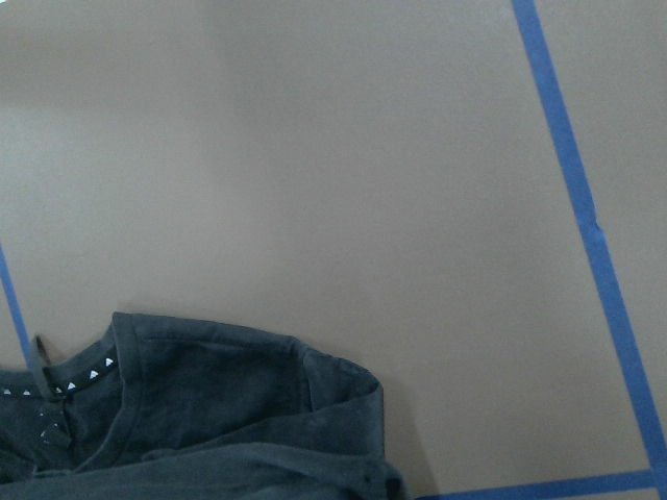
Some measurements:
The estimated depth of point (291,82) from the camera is 288 mm.
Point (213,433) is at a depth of 313 mm.
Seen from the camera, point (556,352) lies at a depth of 253 mm.
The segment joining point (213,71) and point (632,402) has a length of 302 mm.
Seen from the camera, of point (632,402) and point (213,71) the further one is point (213,71).
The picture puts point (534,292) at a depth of 254 mm.
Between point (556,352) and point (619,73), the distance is 143 mm.
